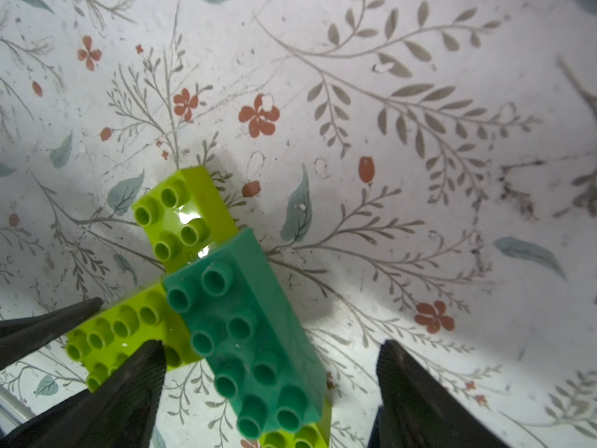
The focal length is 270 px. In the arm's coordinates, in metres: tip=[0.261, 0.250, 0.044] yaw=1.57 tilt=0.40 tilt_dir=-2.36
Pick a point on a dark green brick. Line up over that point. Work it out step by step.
Dark green brick: at (248, 334)
Spot straight below the gripper: (273, 357)
Offset right in the picture ≈ -0.006 m
Offset up in the picture ≈ 0.013 m
Picture right, in the arm's axes = (cos(yaw), sin(yaw)) = (cos(1.57), sin(1.57)) = (0.001, 1.000)
Picture up, in the arm's axes = (-sin(yaw), cos(yaw)) = (-1.000, 0.001)
Move = offset right × picture right + offset up × picture up = -0.006 × (0.001, 1.000) + 0.013 × (-1.000, 0.001) = (-0.013, -0.006) m
Goal = tip + move = (0.261, 0.250) + (-0.013, -0.006) = (0.248, 0.244) m
Distance to move = √((-0.013)² + (-0.006)²) = 0.014 m
Lined up before moving (within 0.02 m)? 0.014 < 0.02, so yes
